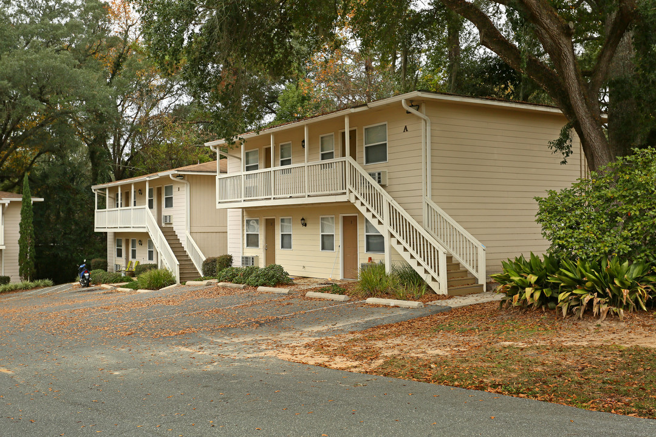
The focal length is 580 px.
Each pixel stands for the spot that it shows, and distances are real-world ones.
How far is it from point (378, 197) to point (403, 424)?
35.2 ft

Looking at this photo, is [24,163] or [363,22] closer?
[363,22]

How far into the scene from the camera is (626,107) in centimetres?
1520

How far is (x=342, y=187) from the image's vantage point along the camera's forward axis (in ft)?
54.9

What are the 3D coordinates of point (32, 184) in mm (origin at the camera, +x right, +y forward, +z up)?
(-19014, 37031, 2169)

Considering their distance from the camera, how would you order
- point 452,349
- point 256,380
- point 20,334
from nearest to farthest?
point 256,380 → point 452,349 → point 20,334

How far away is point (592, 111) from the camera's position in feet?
40.4

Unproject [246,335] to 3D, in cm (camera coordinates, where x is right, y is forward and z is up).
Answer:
(-153, 1081, -221)

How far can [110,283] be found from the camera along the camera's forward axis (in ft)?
88.6

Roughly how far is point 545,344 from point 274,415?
454cm

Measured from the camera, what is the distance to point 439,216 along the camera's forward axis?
1542cm

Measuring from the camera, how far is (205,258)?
25031 millimetres

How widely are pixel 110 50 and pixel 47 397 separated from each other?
3612cm

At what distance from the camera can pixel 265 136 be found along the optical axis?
22.1 m

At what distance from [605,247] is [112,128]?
32.7 metres

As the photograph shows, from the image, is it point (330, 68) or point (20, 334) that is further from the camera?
point (330, 68)

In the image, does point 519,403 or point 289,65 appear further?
point 289,65

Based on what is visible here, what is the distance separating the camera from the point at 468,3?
503 inches

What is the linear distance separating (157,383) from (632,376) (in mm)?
5563

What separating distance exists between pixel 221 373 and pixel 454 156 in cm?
1098

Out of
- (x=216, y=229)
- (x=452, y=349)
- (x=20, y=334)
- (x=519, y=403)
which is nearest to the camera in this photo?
(x=519, y=403)

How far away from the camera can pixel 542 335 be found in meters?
8.90

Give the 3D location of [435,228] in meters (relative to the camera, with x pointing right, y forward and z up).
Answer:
(2.92, 15.61, -0.27)
